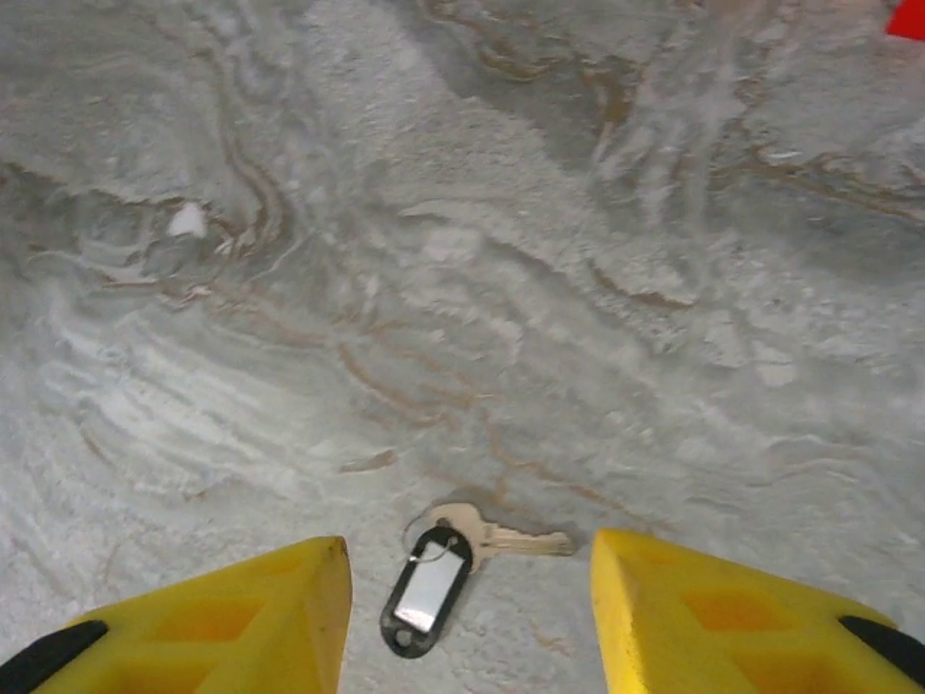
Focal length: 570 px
which way from the brass key located at (509, 540) is the gripper in the image, left or right?
Answer:
left
Measured directly from the gripper's fingertips, is the black tag located at (428, 590) at most 80 mm away?
Answer:
No.
Moving the gripper 40 mm ahead, are its fingertips carried past the brass key located at (509, 540)?
Answer:
No.
